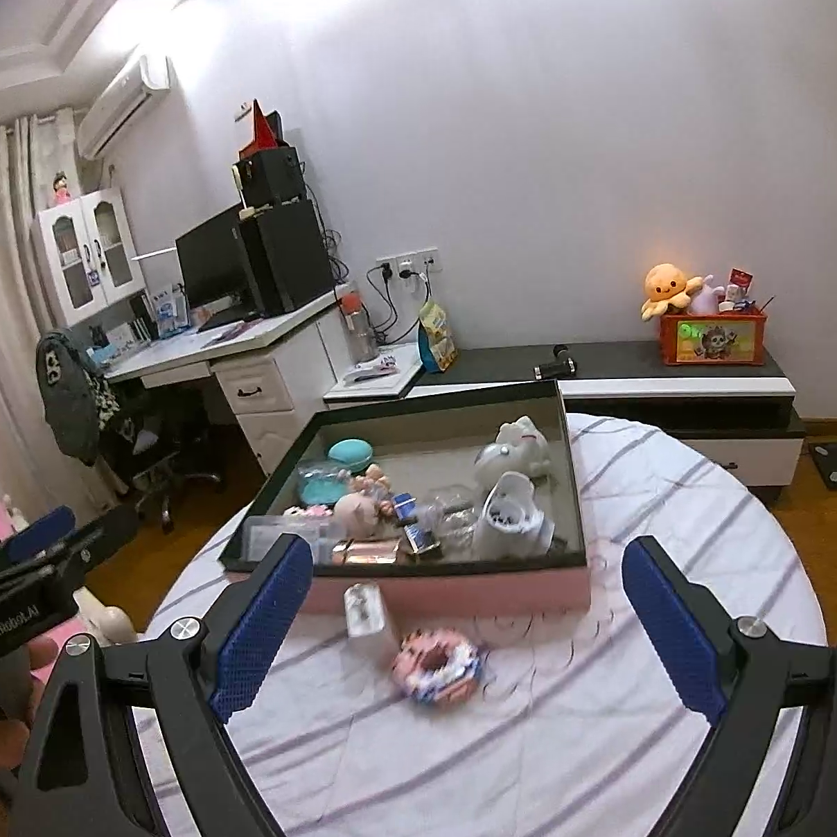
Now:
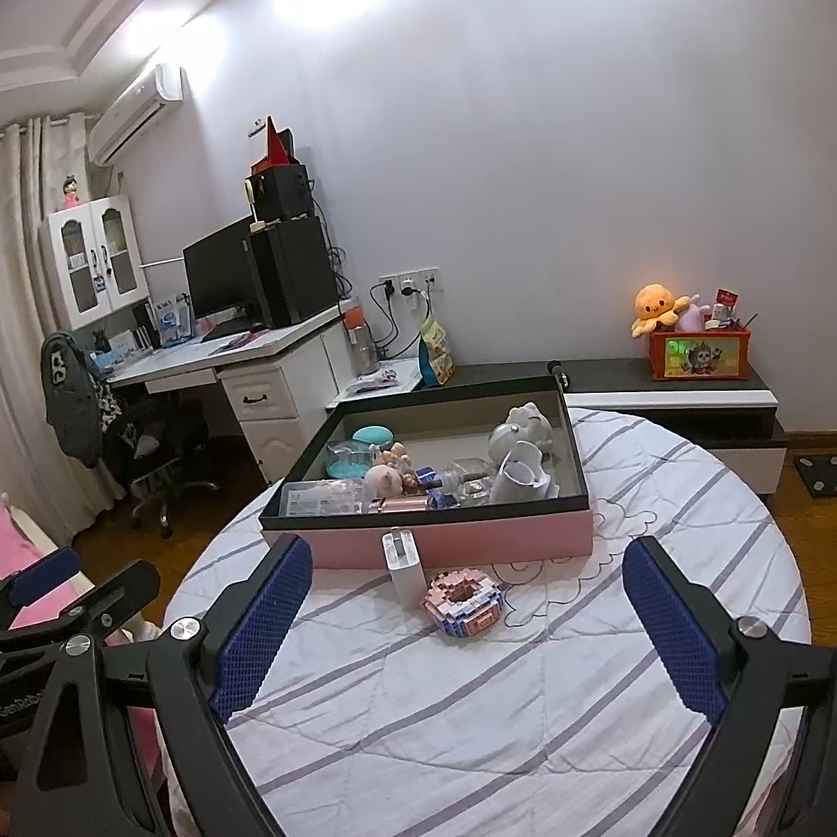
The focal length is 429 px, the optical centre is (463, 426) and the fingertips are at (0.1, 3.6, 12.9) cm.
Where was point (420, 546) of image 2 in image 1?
[389, 601]
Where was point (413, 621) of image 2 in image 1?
[382, 685]
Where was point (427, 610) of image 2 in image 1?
[396, 676]
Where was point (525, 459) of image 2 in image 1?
[514, 493]
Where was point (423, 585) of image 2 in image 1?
[392, 645]
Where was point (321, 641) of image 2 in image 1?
[285, 701]
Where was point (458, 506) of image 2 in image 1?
[435, 549]
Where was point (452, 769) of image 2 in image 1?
out of view
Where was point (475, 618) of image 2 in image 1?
[447, 692]
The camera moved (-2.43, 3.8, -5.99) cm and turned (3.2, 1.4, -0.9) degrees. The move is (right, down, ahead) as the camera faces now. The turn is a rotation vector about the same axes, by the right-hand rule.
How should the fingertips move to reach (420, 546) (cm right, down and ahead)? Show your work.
Match in image 1: (389, 601)
Lens distortion: too large to triangulate
Depth ≈ 32.1 cm
Right of the camera ≈ -3.4 cm
Down from the camera ≈ 9.2 cm
From the fingertips = (right, down, depth) − fingertips = (-3.4, 9.2, 32.1) − (0.1, 3.6, 12.9) = (-3.5, 5.6, 19.2) cm
Would closing now pinch that exact spot? no
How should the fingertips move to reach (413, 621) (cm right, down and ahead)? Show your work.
Match in image 1: (382, 685)
Lens distortion: too large to triangulate
Depth ≈ 28.5 cm
Right of the camera ≈ -3.6 cm
Down from the camera ≈ 14.1 cm
From the fingertips = (right, down, depth) − fingertips = (-3.6, 14.1, 28.5) − (0.1, 3.6, 12.9) = (-3.7, 10.5, 15.6) cm
Would closing now pinch that exact spot? no
